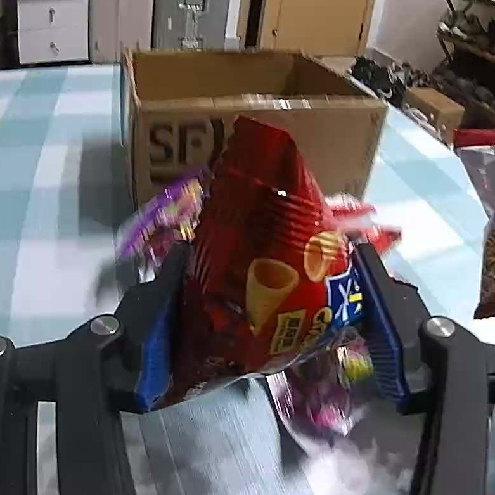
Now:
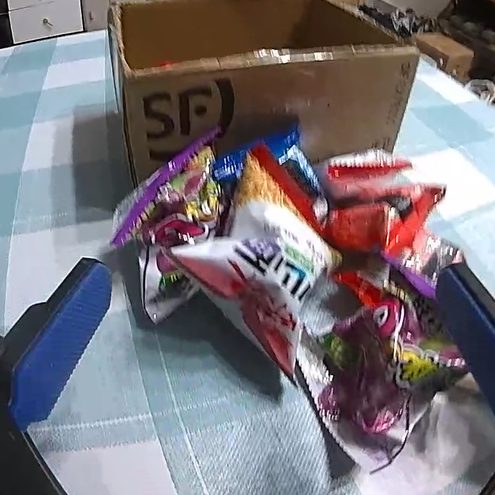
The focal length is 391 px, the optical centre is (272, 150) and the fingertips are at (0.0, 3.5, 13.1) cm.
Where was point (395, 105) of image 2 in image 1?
[366, 151]
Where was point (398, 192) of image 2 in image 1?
[357, 230]
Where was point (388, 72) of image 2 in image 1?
[359, 122]
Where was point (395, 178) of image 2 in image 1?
[358, 219]
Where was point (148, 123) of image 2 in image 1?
[152, 150]
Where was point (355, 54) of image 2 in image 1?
[329, 105]
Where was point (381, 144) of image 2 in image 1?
[352, 187]
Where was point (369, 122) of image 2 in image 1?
[342, 165]
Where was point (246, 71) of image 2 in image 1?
[236, 113]
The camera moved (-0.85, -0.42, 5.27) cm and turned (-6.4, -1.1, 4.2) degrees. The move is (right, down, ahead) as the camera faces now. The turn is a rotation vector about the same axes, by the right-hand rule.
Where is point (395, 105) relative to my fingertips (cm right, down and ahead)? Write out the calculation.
Match in image 1: (366, 151)
Lens distortion: too large to triangulate
Depth: about 34.3 cm
Right of the camera: about 11.3 cm
Down from the camera: about -4.1 cm
Offset = (right, down, depth) - fingertips = (11.3, -4.1, 34.3) - (0.0, 3.5, 13.1) = (11.3, -7.6, 21.2) cm
Between the fingers? no
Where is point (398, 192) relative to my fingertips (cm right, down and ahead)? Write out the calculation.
Match in image 1: (357, 230)
Lens distortion: too large to triangulate
Depth: about 25.8 cm
Right of the camera: about 8.7 cm
Down from the camera: about 2.9 cm
Offset = (right, down, depth) - fingertips = (8.7, 2.9, 25.8) - (0.0, 3.5, 13.1) = (8.7, -0.6, 12.7) cm
Between the fingers? no
